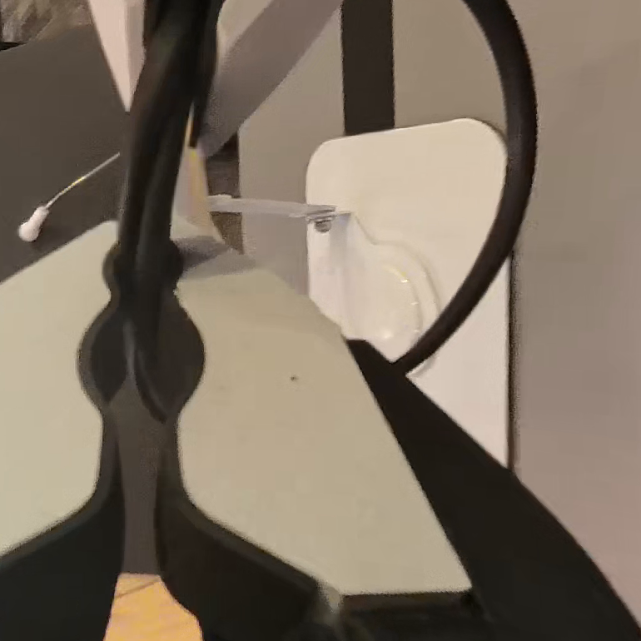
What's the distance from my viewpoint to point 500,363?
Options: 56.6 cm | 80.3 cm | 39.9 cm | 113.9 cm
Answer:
39.9 cm
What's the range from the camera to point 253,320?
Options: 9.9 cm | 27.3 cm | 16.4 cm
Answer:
9.9 cm
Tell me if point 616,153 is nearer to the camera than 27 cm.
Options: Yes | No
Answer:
No
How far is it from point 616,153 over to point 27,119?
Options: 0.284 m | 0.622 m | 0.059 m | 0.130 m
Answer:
0.284 m
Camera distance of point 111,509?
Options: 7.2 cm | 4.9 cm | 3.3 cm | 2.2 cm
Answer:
7.2 cm
